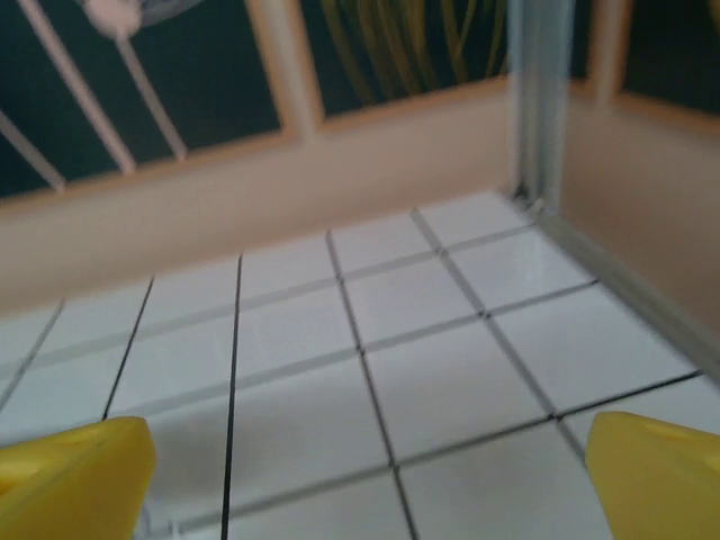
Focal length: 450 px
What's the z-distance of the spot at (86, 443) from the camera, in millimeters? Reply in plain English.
Estimated at 77 millimeters.
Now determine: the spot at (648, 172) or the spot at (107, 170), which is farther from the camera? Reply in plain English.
The spot at (107, 170) is the more distant one.
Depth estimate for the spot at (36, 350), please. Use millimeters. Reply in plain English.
Roughly 420 millimeters.
